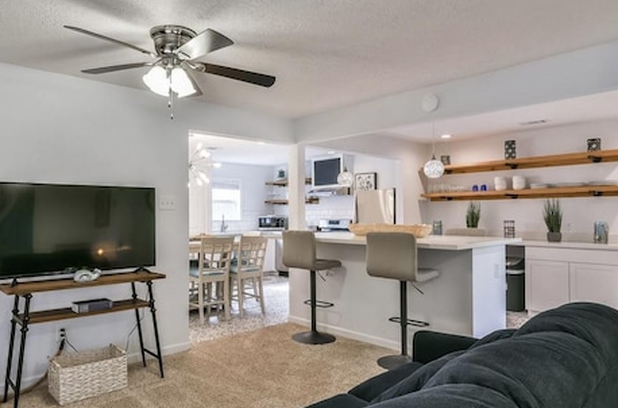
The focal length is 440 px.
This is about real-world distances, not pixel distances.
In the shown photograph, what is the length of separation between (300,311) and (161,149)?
2.36 meters

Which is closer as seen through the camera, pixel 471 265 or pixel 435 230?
pixel 471 265

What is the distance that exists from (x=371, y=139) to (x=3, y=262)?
4.68m

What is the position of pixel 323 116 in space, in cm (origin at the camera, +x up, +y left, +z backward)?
(92, -14, -469)

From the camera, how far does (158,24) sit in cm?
239

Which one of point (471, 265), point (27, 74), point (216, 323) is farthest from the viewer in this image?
point (216, 323)

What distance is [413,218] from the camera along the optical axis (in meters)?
6.80

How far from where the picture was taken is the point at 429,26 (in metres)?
2.62

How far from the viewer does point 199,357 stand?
143 inches

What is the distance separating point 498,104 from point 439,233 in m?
3.48

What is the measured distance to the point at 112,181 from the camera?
3427 millimetres

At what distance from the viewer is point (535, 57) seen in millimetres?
3216

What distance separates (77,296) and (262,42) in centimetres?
234

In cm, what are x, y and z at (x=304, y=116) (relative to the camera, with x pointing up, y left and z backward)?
(96, 7, -486)

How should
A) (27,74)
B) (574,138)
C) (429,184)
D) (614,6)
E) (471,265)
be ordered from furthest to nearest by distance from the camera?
(429,184) → (574,138) → (471,265) → (27,74) → (614,6)

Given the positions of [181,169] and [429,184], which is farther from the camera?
[429,184]

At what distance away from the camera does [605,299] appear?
4958 mm

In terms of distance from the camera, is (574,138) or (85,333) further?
(574,138)

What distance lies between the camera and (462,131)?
6.12 m

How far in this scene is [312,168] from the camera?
8144 mm

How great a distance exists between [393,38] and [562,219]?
13.9 feet

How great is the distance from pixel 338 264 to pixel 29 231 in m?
2.68

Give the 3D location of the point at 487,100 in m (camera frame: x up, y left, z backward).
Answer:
(0.78, -1.35, -3.52)
